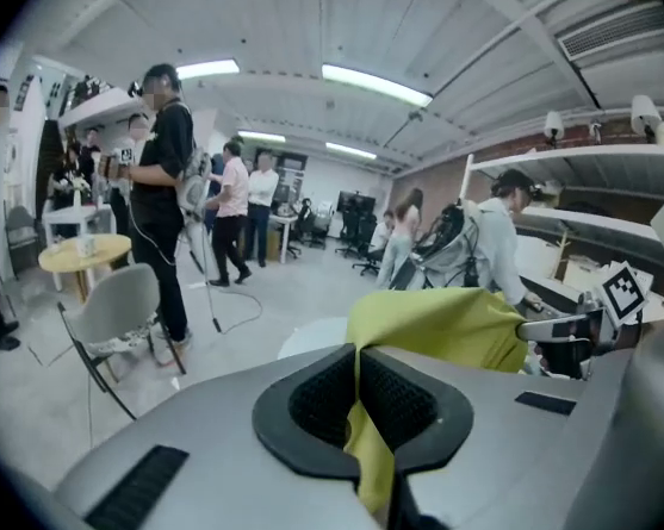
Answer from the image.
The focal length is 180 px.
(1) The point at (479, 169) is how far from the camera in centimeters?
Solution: Approx. 130 centimetres
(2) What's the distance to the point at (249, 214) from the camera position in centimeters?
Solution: Approx. 253 centimetres
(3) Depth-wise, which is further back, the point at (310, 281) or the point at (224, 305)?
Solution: The point at (310, 281)
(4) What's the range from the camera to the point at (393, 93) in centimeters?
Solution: Approx. 139 centimetres
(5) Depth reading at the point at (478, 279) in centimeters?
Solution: Approx. 73 centimetres
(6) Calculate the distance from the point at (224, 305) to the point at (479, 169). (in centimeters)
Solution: Approx. 289 centimetres
